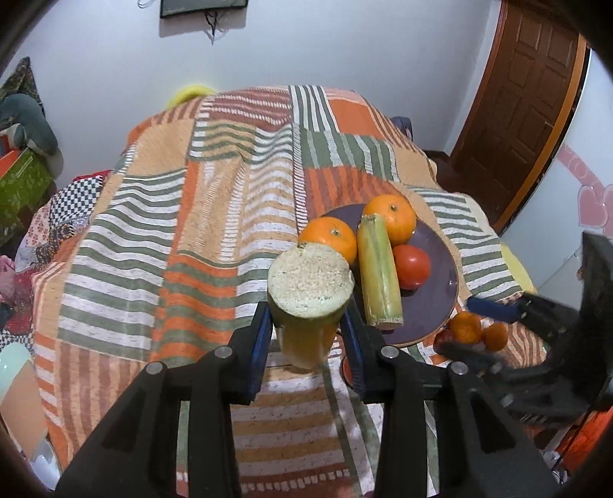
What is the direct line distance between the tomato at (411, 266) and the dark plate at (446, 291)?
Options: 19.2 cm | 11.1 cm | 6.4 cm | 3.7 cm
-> 6.4 cm
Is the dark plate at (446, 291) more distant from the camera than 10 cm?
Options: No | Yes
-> Yes
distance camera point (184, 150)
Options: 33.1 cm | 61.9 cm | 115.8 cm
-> 33.1 cm
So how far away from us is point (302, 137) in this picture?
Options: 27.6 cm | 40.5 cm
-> 40.5 cm
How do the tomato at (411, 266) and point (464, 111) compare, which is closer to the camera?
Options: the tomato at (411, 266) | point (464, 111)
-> the tomato at (411, 266)
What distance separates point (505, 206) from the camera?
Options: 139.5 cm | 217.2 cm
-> 139.5 cm
